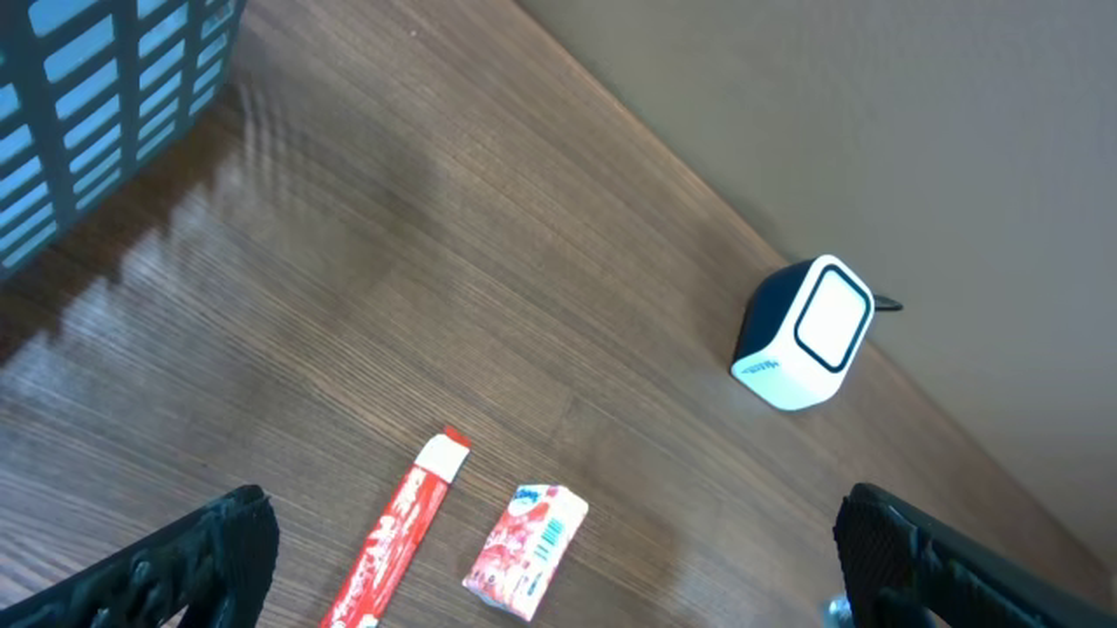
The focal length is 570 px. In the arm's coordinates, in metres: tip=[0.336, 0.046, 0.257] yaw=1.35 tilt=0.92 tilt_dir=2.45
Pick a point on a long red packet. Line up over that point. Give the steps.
Long red packet: pixel (402, 525)
Where the gripper would land: (308, 508)
Error right in the picture ≈ 0.052 m
Error up in the picture ≈ -0.009 m
Picture right, in the arm's axes = (cos(yaw), sin(yaw)) = (cos(1.35), sin(1.35)) = (0.219, 0.976)
Picture up, in the arm's axes = (-sin(yaw), cos(yaw)) = (-0.976, 0.219)
Move = error right * picture right + error up * picture up = 0.052 * (0.219, 0.976) + (-0.009) * (-0.976, 0.219) = (0.020, 0.049) m
Goal = tip + move = (0.336, 0.046) + (0.020, 0.049) = (0.356, 0.095) m
Length of the move = sqrt(0.020^2 + 0.049^2) = 0.053 m
Lined up already (within 0.02 m)? 0.053 >= 0.02, so no
